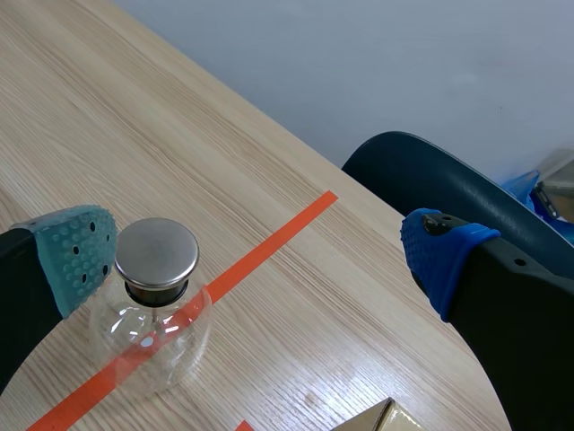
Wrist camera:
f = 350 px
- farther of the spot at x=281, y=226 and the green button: no green button in view
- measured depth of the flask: 235mm
